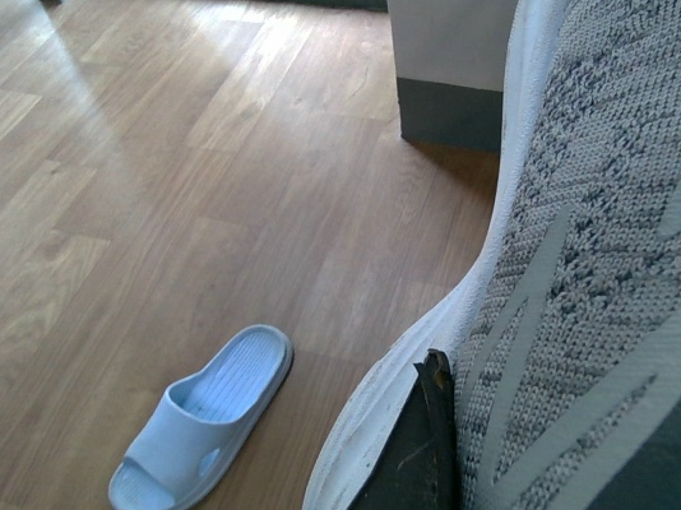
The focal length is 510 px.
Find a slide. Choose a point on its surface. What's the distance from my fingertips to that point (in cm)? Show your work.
Where the fingertips would meet: at (452, 361), depth ~ 10.2 cm
Slide: at (203, 422), depth ~ 52.5 cm
Forward = object depth - fingertip depth = 52.5 - 10.2 = 42.3 cm
Right of the fingertips ~ -22.1 cm
Down from the fingertips ~ 15.3 cm
Distance = sqrt(forward**2 + right**2 + down**2) = sqrt(42.3**2 + (-22.1)**2 + 15.3**2) = 50.1 cm
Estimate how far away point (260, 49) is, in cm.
94.0
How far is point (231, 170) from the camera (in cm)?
78.5
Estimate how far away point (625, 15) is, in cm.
9.7
